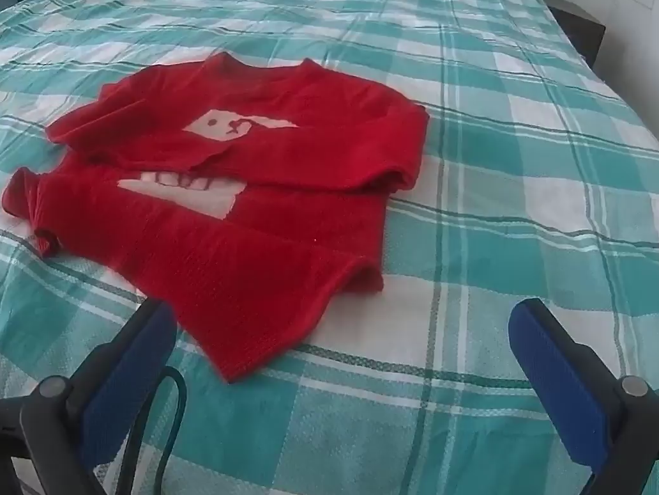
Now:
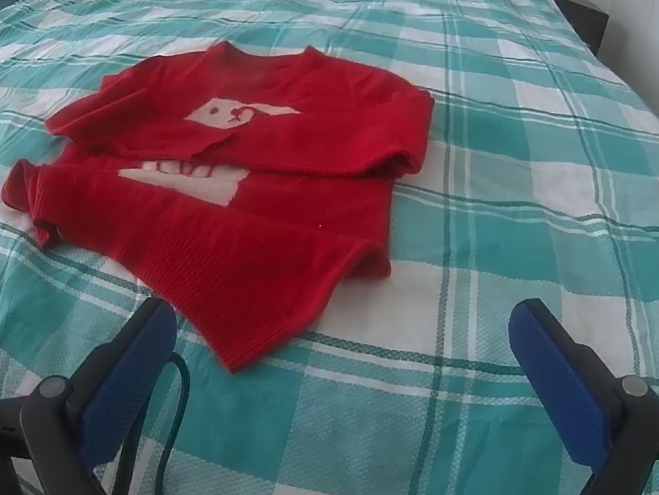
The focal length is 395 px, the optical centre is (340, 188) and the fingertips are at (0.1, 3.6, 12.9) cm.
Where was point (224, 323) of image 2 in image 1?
[221, 334]
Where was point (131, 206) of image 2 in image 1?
[131, 217]
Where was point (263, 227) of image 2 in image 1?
[260, 241]
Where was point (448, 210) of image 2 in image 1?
[441, 225]
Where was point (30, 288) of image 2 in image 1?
[31, 296]
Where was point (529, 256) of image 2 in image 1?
[519, 271]
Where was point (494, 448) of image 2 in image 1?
[482, 458]
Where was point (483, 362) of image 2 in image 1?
[471, 375]
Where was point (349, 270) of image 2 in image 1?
[343, 284]
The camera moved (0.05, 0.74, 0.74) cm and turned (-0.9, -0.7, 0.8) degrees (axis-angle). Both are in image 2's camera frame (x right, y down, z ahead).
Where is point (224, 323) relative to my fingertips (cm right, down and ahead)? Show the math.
In image 1: (221, 334)
Lens distortion: too large to triangulate
Depth by eye ≈ 23.3 cm
Right of the camera ≈ -7.4 cm
Down from the camera ≈ 8.5 cm
Offset = (right, down, depth) − fingertips = (-7.4, 8.5, 23.3) − (0.1, 3.6, 12.9) = (-7.5, 4.9, 10.4) cm
Between the fingers? no
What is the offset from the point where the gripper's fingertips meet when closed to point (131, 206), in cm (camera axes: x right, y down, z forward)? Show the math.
In image 1: (131, 217)
Lens distortion: too large to triangulate
Depth by eye ≈ 28.4 cm
Right of the camera ≈ -16.7 cm
Down from the camera ≈ 1.4 cm
Offset = (right, down, depth) − fingertips = (-16.7, 1.4, 28.4) − (0.1, 3.6, 12.9) = (-16.8, -2.2, 15.5) cm
Between the fingers? no
